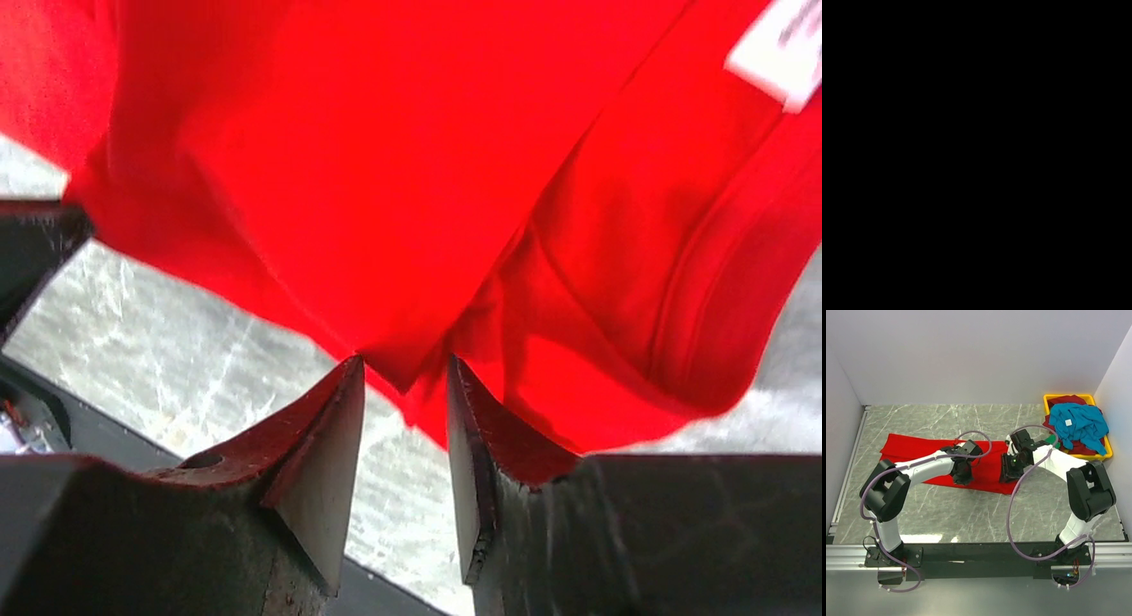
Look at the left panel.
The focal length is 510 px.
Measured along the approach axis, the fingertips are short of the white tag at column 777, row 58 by 0.9 cm.
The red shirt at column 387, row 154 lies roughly 6.1 cm from the fingertips.
